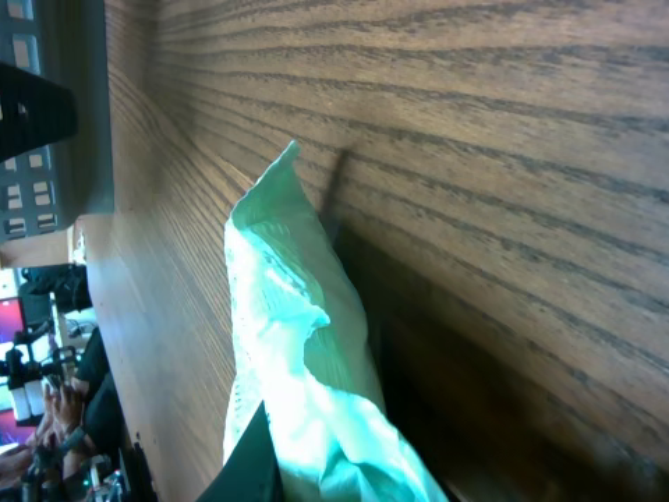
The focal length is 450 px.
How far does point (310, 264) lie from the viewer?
0.08 meters

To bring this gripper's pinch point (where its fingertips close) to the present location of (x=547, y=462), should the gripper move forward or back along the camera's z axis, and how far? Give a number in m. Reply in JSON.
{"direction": "back", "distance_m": 0.024}

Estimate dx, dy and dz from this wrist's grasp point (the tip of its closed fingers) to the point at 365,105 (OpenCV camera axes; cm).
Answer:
(0.5, -6.6, 0.3)

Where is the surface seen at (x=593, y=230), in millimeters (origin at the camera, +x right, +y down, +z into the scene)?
(35, -3, 61)

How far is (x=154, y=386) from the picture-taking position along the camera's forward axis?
0.34 meters

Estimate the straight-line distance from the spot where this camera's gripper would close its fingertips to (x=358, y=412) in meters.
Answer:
0.03

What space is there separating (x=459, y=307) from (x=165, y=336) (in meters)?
0.25

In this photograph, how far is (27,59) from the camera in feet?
1.05

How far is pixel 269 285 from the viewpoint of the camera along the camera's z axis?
0.08 metres

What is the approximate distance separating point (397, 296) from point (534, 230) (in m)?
0.04

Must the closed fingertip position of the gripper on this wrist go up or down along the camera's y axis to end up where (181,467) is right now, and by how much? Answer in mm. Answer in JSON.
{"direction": "down", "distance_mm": 106}

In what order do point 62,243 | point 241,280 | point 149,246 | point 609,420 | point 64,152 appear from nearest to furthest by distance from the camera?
point 609,420
point 241,280
point 149,246
point 64,152
point 62,243

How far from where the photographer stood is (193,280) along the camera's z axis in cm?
22.1

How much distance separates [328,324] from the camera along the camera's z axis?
0.249 ft

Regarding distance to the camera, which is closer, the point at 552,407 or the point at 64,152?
the point at 552,407

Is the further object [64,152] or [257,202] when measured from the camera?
[64,152]

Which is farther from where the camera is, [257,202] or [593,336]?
[257,202]

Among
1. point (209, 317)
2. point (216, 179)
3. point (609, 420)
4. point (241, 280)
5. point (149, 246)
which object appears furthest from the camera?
point (149, 246)

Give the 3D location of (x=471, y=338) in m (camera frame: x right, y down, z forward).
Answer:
(0.025, 0.016, 0.081)

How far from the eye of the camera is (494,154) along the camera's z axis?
7.3cm

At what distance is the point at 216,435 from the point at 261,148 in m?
0.15

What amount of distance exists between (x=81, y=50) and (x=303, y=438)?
0.38 meters

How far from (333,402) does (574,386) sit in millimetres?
36

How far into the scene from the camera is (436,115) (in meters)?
0.08

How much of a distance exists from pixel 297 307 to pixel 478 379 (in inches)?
1.37

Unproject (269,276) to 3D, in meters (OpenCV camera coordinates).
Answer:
(-0.011, 0.005, 0.081)

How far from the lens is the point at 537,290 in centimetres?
6.9
